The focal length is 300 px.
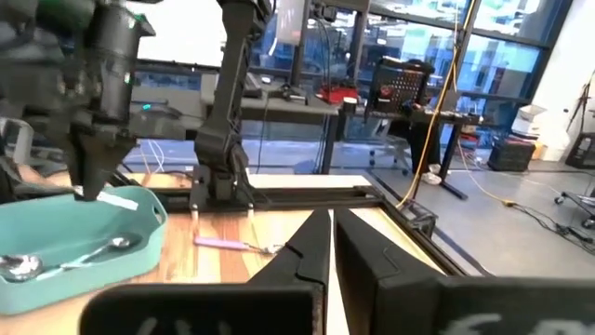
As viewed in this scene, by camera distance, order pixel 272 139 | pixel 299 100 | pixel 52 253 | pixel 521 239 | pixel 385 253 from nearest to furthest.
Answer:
1. pixel 385 253
2. pixel 52 253
3. pixel 299 100
4. pixel 521 239
5. pixel 272 139

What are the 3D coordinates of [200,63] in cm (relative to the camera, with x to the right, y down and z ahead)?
(-93.7, -94.3, 274.3)

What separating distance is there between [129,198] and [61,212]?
0.291 ft

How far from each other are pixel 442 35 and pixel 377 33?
891mm

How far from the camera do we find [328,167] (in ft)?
9.15

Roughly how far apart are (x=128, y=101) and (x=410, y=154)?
11.053ft

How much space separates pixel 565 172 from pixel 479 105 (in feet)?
5.01

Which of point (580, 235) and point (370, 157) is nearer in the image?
point (580, 235)

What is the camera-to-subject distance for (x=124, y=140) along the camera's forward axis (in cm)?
31.1

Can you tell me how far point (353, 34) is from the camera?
352.8 centimetres

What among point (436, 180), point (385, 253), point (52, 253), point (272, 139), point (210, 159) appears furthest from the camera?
point (272, 139)

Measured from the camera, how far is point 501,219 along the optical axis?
271.3 centimetres

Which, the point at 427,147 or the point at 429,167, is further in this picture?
the point at 429,167

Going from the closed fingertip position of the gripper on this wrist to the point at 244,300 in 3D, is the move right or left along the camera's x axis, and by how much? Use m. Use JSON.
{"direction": "left", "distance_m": 0.017}

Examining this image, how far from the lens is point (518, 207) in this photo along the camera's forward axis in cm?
296.5

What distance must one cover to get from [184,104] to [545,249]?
2749mm

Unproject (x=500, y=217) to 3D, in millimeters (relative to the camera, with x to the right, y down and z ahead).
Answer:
(1812, 459, 2751)

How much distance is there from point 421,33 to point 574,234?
2.68 metres

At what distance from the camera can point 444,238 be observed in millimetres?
2285

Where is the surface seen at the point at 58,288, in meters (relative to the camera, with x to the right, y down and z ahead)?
(-0.290, 0.144, 0.353)

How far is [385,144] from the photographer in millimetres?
3680

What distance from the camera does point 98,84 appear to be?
0.943 ft

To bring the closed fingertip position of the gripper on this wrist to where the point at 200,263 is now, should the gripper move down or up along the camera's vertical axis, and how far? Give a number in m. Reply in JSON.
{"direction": "down", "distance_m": 0.130}

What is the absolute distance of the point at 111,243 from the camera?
46.7 centimetres

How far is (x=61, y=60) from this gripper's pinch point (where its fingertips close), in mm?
306

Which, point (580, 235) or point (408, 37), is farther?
point (408, 37)

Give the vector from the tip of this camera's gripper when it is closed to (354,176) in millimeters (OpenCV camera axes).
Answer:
(136, 7, 752)
